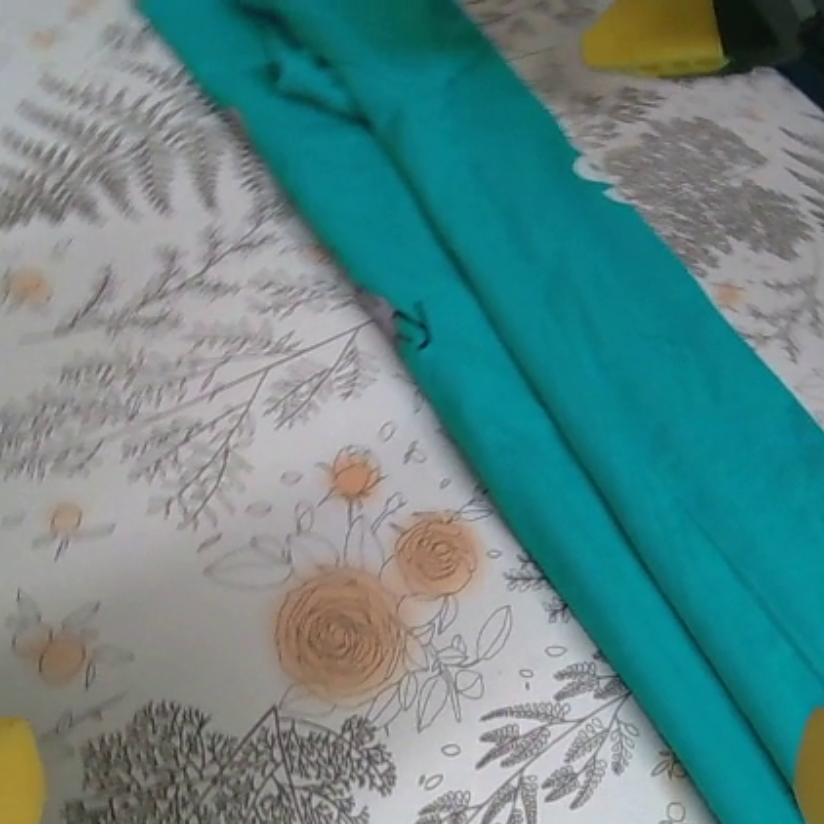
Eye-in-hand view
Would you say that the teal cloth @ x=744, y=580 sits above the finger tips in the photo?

Yes.

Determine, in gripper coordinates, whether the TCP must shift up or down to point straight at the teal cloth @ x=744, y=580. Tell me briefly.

Shift down.

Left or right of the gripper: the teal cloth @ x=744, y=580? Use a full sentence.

The side of the gripper that the teal cloth @ x=744, y=580 is on is the right.

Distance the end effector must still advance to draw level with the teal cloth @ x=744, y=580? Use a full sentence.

Counting only the direction the gripper points, the teal cloth @ x=744, y=580 is ahead of the jaw tips by 14.6 centimeters.

